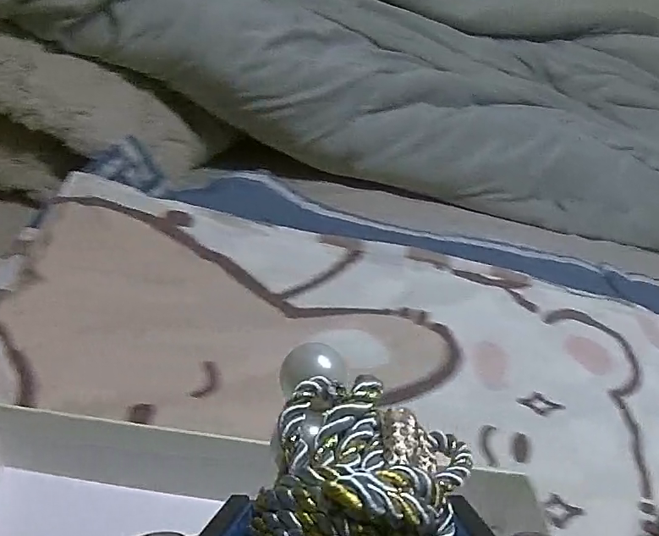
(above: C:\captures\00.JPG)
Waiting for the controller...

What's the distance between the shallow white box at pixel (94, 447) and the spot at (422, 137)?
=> Straight line: 51.8 centimeters.
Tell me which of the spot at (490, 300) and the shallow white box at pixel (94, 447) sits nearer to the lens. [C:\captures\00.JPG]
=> That's the shallow white box at pixel (94, 447).
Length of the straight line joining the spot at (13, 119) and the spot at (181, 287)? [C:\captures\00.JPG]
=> Estimated: 26.3 centimeters.
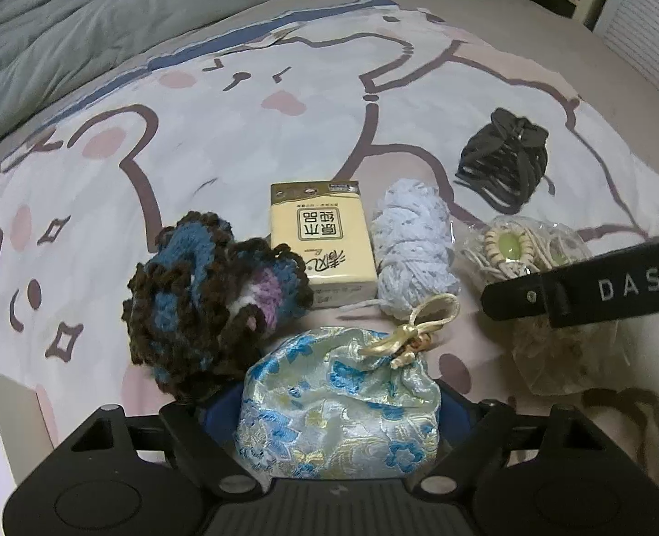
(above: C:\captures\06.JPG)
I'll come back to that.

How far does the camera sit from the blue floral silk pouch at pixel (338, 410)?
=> Roughly 11.6 centimeters.
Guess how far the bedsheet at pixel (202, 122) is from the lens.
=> The camera is 25.9 centimeters from the bedsheet at pixel (202, 122).
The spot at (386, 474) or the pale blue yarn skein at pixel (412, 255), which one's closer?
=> The closer one is the spot at (386, 474).
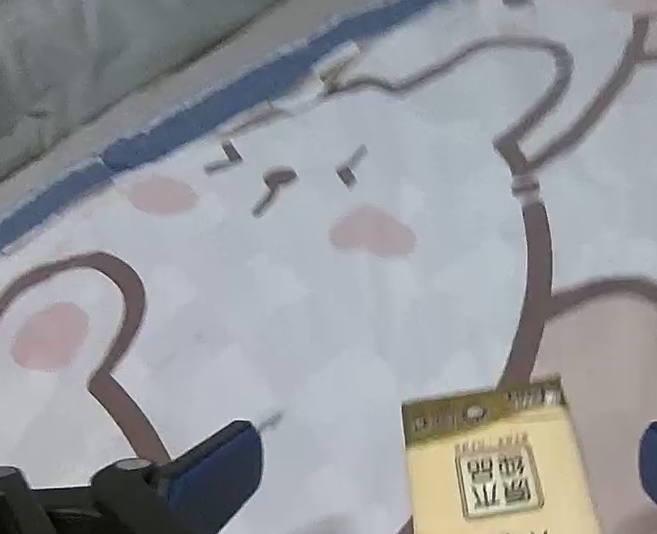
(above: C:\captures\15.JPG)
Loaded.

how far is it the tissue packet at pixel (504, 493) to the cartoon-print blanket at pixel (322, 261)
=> Somewhere around 14.7 centimeters.
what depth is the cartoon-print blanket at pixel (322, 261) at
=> Roughly 28.2 centimeters from the viewpoint.
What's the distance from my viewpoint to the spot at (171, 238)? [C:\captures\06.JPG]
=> 15.2 centimeters or so.
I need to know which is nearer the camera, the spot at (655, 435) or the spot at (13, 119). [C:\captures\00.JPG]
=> The spot at (655, 435) is nearer.
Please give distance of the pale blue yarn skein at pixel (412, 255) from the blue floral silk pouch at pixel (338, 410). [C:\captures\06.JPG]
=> The distance is about 7.9 centimeters.
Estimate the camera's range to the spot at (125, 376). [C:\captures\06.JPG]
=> Roughly 15.4 centimeters.
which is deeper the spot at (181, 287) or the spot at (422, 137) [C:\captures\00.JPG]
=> I think the spot at (422, 137).
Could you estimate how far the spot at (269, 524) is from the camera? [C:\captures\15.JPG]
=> Looks like 19.6 centimeters.
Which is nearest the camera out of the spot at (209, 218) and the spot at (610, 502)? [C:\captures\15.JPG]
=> That would be the spot at (610, 502).
